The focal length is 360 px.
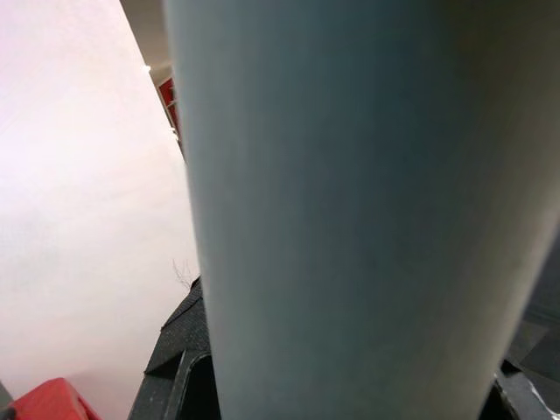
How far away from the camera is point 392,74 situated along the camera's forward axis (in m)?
0.04

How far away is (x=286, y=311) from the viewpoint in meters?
0.05

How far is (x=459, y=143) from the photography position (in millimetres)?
40

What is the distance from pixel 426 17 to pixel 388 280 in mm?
31

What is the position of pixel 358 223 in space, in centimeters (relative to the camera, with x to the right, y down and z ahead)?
(1.0, 0.2, 4.3)

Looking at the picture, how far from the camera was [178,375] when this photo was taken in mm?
61

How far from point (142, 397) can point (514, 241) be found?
63 mm

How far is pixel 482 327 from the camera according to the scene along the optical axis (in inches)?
2.05

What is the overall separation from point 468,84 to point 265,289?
3.6cm

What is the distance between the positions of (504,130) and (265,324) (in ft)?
0.13

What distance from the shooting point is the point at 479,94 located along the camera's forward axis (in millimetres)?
38

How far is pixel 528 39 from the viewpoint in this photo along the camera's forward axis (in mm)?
37

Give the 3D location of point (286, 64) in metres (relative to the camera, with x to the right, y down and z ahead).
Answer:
(0.001, -0.016, 0.039)

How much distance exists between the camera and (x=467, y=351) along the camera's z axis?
0.177 feet

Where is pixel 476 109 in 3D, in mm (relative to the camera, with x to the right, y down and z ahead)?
(21, -11, 39)

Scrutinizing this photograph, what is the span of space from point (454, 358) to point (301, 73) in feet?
0.16

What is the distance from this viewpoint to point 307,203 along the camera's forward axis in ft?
0.14
